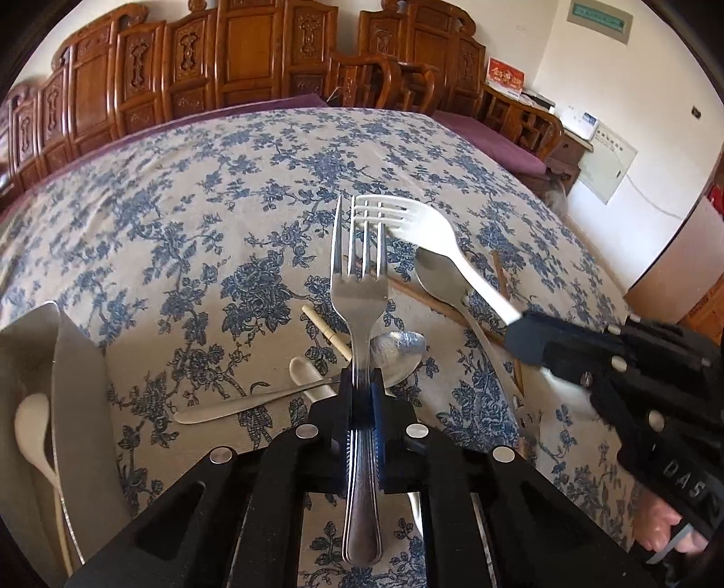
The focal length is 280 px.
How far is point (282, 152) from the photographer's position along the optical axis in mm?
306

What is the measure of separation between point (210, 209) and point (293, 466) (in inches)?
9.52

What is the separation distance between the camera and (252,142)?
1.050 ft

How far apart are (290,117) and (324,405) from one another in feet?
1.624

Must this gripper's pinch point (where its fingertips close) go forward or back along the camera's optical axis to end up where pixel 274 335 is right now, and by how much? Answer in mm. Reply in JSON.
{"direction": "forward", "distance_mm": 31}

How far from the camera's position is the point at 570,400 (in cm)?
16.3

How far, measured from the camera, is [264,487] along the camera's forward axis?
0.055 m

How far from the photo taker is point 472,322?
183mm

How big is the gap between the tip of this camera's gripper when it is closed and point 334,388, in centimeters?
2.4

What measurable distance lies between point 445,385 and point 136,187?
15.60 inches

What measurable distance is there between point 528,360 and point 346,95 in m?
0.993

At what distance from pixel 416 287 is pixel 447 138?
1.385 feet

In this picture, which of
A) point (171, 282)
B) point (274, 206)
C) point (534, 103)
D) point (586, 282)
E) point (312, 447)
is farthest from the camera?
point (534, 103)

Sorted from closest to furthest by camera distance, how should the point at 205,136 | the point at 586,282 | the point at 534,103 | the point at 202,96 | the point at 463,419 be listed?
the point at 463,419 < the point at 586,282 < the point at 205,136 < the point at 202,96 < the point at 534,103

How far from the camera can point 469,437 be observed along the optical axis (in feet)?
0.464

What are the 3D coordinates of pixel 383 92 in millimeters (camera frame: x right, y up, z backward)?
(54, 541, -544)

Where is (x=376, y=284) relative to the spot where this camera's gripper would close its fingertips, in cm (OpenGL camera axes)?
(0.7, 4.6, -0.5)

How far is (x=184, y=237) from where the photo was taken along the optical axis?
0.198 metres

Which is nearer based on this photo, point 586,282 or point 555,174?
point 586,282

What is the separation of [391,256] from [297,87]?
1093 mm

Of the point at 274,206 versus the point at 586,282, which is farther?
the point at 586,282

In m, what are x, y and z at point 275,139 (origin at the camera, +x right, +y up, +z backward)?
(-0.122, 0.240, -0.332)

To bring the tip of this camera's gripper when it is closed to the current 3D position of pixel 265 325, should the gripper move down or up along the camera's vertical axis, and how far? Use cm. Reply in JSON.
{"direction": "up", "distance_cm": 2.4}

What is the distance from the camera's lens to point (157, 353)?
0.139 metres

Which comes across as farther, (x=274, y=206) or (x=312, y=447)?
(x=274, y=206)

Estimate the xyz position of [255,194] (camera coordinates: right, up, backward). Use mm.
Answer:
(-103, 110, -241)

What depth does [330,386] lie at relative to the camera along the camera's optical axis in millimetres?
147
